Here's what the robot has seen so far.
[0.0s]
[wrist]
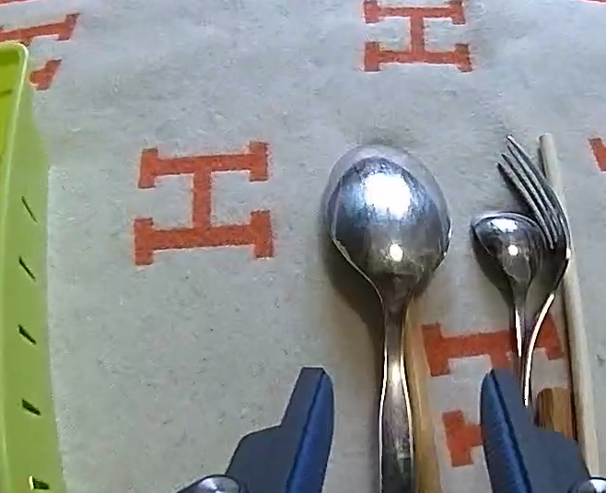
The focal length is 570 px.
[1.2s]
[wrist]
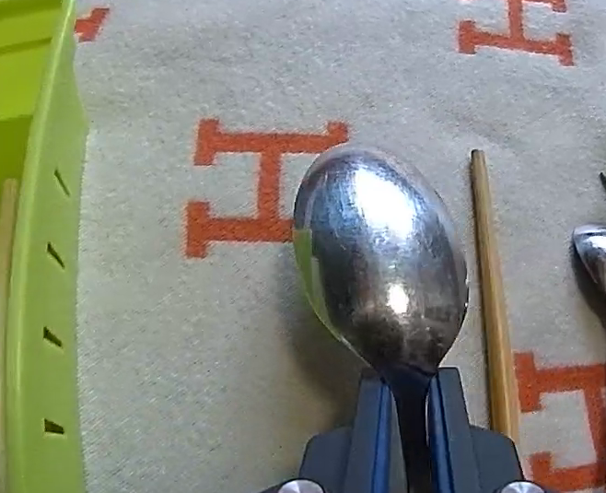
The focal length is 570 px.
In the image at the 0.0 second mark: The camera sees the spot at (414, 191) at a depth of 179 mm.
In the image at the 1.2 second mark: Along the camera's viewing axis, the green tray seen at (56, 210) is 130 mm out.
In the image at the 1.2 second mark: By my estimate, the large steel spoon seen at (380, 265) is 119 mm from the camera.
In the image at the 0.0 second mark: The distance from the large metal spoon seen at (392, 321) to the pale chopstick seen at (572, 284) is 64 mm.
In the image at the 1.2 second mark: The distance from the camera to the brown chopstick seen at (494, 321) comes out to 142 mm.
